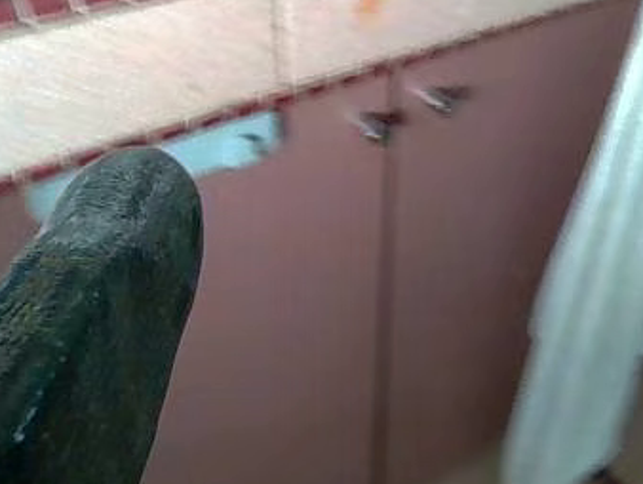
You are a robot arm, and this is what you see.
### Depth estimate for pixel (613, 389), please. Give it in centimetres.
75.1

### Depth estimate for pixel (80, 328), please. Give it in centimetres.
6.8

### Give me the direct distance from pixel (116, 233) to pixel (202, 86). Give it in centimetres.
30.5

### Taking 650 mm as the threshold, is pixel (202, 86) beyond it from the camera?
No

